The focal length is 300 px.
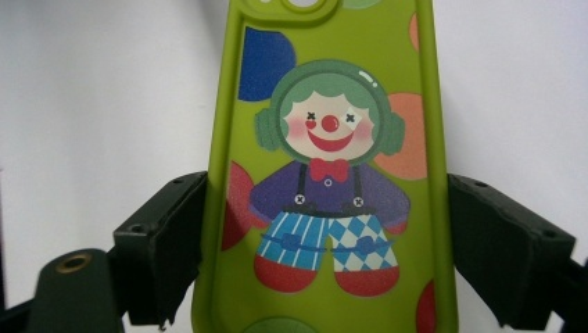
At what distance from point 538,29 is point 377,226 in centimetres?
22.0

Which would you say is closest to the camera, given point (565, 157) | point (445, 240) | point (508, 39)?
point (445, 240)

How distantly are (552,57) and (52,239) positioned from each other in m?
0.332

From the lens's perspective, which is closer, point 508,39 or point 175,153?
point 175,153

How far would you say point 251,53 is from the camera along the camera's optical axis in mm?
101

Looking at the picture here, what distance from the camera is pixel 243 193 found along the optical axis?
0.091 meters

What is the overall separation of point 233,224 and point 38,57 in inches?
8.58

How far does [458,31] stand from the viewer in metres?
0.209

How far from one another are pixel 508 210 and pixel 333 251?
44mm

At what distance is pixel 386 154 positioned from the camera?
0.092m

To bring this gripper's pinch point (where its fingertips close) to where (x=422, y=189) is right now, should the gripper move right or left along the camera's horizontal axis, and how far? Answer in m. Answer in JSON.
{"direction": "right", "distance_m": 0.030}

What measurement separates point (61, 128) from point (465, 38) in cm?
27.4

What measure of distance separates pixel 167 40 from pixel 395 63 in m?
0.173

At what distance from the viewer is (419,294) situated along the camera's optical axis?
0.273ft

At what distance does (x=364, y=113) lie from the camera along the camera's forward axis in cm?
9.5

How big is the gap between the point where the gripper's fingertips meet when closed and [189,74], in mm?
136

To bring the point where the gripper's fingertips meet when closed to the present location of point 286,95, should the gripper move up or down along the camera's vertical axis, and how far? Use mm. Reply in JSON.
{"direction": "up", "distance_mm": 30}

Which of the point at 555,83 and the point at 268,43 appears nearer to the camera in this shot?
the point at 268,43

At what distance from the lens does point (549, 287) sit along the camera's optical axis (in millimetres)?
61

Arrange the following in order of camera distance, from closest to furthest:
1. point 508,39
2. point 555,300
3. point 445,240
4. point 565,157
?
point 555,300 → point 445,240 → point 565,157 → point 508,39

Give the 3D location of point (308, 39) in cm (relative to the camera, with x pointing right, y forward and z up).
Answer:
(0.5, 10.2, 4.3)

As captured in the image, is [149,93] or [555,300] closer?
[555,300]

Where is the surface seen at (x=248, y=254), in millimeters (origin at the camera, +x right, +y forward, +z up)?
(-13, 87, -26)

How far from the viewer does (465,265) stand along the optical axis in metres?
0.080

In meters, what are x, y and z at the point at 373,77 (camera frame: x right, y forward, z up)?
(0.026, 0.098, 0.029)

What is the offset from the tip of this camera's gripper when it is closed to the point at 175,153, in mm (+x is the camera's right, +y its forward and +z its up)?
(-80, 70, 14)

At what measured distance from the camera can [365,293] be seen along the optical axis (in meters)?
0.084
